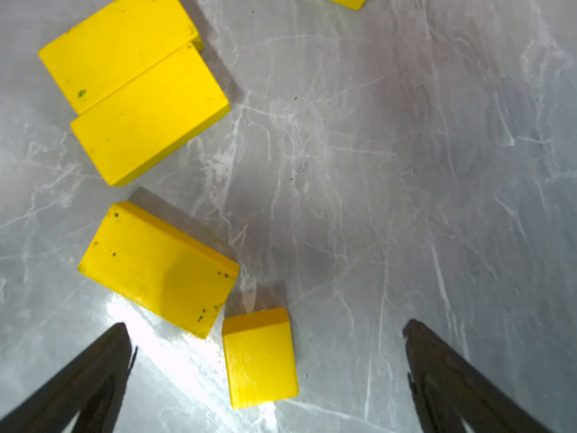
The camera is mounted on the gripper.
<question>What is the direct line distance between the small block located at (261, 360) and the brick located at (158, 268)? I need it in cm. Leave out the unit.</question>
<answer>5.8</answer>
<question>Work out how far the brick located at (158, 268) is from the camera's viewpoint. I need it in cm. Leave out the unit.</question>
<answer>11.6</answer>
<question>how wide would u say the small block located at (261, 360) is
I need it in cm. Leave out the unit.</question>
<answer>3.0</answer>
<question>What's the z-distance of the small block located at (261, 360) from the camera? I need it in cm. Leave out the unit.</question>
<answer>12.0</answer>
